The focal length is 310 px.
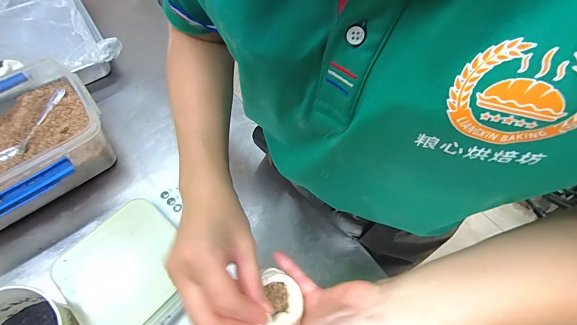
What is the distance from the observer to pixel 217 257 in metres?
0.222

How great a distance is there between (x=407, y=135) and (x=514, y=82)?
0.169 feet

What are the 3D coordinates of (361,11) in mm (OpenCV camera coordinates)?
(36, -76, 158)

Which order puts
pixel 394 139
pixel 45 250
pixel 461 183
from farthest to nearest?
pixel 45 250 → pixel 461 183 → pixel 394 139

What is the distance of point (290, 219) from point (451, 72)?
0.328 m

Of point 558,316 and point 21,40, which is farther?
point 21,40

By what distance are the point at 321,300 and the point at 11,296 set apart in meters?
0.354

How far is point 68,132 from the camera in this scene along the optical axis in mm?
468

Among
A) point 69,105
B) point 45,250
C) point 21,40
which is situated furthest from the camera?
point 21,40

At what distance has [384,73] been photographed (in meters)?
0.167

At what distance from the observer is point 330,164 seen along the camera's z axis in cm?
23.2

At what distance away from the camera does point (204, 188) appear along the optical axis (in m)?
0.271

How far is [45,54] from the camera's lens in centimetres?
62.3

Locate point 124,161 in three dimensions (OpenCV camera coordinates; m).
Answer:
(-0.266, -0.002, 0.491)

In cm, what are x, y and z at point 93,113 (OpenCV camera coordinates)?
(-27.4, -6.9, 42.4)

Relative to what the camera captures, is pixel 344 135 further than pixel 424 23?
Yes

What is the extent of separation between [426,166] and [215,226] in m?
0.153

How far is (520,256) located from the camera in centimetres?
23.1

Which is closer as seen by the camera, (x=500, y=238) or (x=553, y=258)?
(x=553, y=258)

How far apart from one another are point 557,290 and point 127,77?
26.99 inches

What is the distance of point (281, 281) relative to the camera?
288mm

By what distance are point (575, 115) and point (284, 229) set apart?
1.121 ft

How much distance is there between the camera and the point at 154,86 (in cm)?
58.9
